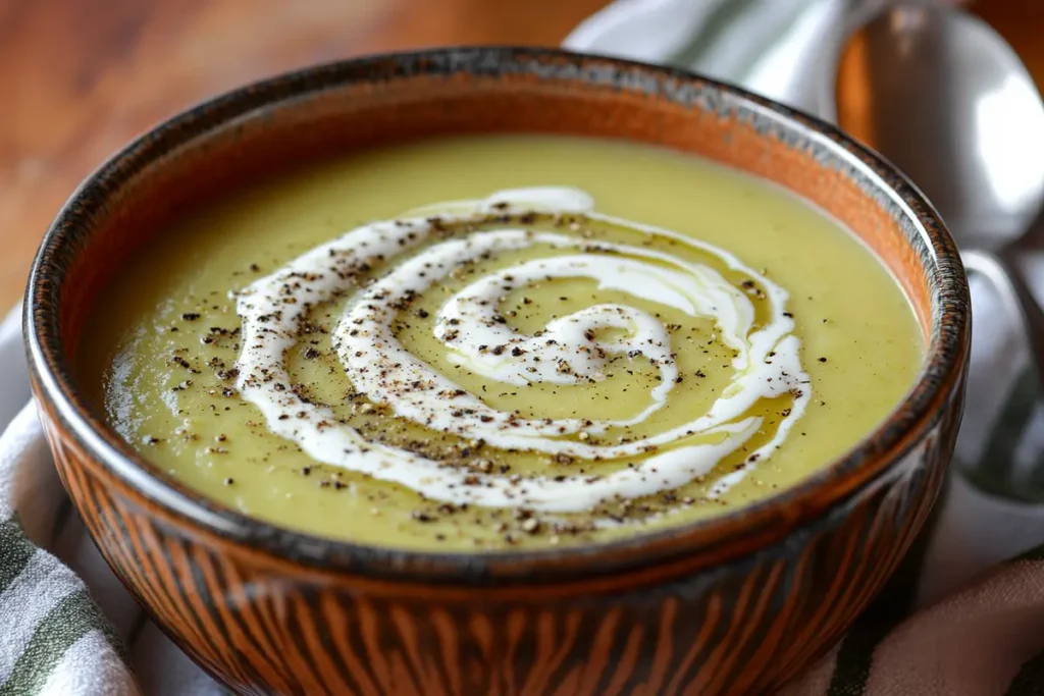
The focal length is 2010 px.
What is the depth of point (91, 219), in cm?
37.0
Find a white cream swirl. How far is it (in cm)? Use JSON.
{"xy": [517, 354], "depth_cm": 36.1}
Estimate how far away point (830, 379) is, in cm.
35.6
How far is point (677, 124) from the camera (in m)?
0.426
